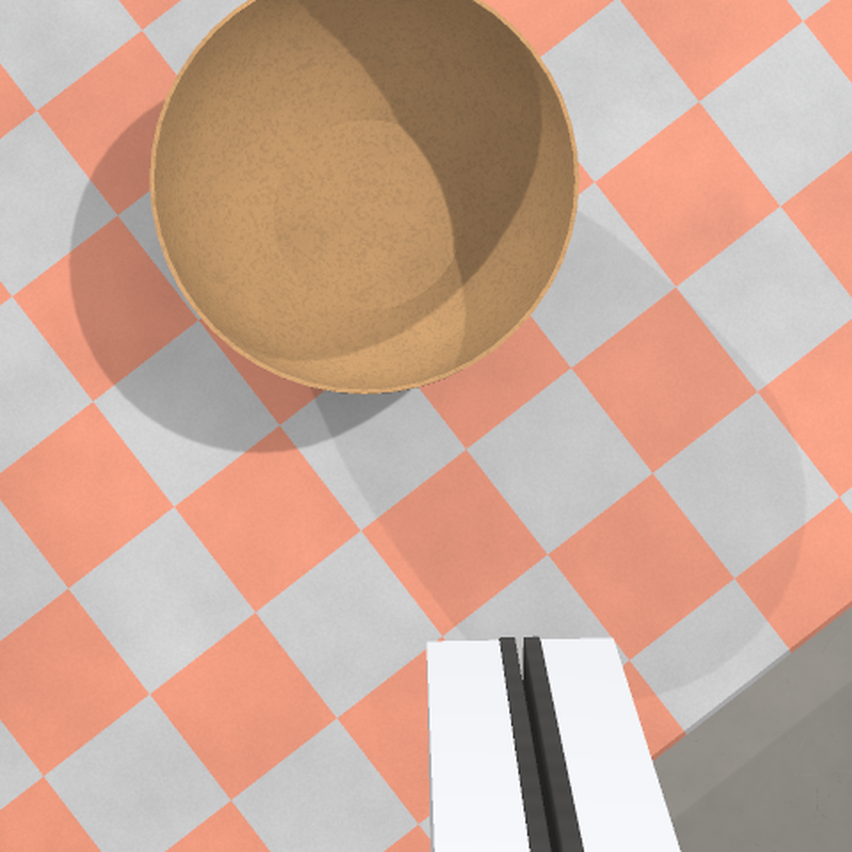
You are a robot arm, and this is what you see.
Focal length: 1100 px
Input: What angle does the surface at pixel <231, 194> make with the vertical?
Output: approximately 47°
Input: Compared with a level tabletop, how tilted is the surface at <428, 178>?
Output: approximately 0°
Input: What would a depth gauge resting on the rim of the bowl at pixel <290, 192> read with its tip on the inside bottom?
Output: approximately 4 cm
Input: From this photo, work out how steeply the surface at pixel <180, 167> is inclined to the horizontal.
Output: approximately 71°
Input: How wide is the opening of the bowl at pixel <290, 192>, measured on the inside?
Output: approximately 10 cm
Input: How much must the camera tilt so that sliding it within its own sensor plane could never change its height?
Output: approximately 2°
